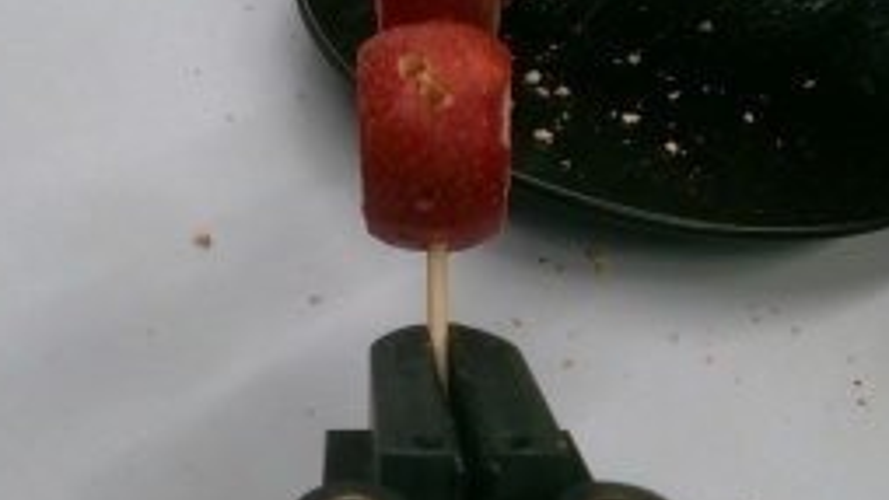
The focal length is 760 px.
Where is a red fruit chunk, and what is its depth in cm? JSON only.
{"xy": [432, 64], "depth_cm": 9.0}
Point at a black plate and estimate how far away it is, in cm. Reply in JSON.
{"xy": [761, 92], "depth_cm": 22.2}
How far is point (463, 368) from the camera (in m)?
0.095
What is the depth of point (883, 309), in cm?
18.7
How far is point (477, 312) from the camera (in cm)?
17.7
